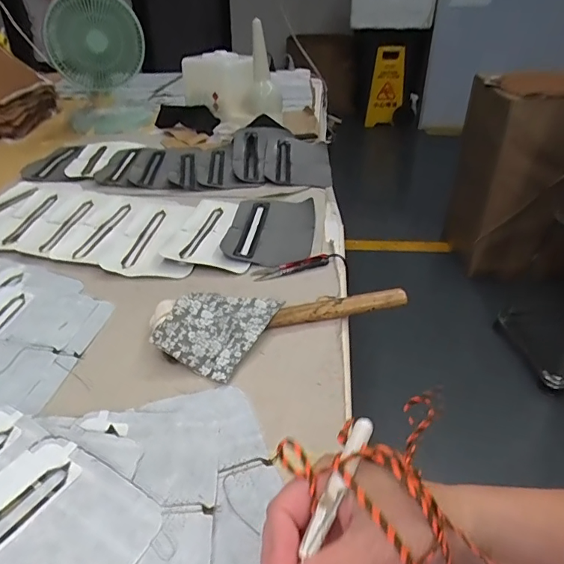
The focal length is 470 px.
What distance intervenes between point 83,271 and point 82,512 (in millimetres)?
357

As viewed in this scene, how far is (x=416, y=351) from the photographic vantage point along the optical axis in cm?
162.8

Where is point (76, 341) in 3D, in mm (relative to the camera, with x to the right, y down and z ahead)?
(-224, 65, 511)

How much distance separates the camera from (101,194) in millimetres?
840

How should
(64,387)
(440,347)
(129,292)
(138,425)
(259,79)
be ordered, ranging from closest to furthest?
(138,425)
(64,387)
(129,292)
(259,79)
(440,347)

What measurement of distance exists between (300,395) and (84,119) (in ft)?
3.605

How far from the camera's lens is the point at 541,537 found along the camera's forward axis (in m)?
0.277

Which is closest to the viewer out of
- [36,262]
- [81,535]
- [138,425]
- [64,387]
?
[81,535]

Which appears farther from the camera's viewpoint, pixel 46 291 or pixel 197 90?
pixel 197 90

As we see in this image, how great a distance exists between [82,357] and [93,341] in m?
0.023

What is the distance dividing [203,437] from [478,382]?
1416mm

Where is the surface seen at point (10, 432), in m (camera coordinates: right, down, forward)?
(-0.225, 0.125, 0.388)

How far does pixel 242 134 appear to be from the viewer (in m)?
1.036

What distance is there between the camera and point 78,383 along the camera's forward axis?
469 millimetres

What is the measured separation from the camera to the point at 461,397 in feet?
5.251

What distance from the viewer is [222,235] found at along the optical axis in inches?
28.06

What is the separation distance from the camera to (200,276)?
0.616m

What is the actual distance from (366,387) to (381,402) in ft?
0.215

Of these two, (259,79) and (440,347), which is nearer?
(259,79)

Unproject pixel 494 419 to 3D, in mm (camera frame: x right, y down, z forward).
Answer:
(704, 456, 1558)

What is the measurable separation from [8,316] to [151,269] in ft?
0.574

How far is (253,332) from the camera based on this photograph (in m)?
0.494
